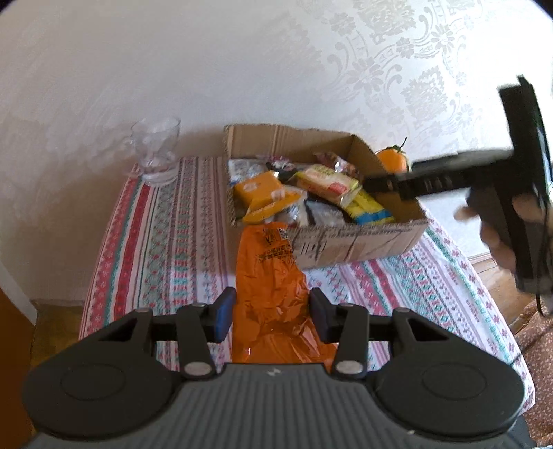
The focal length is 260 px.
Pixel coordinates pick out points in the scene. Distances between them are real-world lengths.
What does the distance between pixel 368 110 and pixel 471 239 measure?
0.902 m

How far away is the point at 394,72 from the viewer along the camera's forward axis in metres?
0.397

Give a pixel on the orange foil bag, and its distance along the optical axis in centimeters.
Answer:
[273,293], 14.0 centimeters

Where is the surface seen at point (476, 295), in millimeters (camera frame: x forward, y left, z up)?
(295, -313, -99)

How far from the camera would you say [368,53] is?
0.365 meters

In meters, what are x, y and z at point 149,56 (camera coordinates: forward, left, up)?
(0.297, 0.194, 0.274)

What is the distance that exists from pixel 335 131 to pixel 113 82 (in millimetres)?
404

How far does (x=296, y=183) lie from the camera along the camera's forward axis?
0.373 metres

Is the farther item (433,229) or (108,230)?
(433,229)

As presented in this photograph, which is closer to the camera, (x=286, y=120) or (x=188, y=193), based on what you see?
(x=188, y=193)

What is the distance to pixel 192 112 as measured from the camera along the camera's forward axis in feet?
1.262

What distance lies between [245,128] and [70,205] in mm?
406

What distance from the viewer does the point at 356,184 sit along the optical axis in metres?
0.359

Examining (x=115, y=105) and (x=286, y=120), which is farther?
(x=286, y=120)

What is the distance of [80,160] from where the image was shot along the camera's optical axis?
372 mm

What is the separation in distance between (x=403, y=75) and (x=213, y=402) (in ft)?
1.886

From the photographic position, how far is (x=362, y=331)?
0.078 meters

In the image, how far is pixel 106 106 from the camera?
328 mm

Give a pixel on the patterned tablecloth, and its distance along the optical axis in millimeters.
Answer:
(155, 248), 287 millimeters
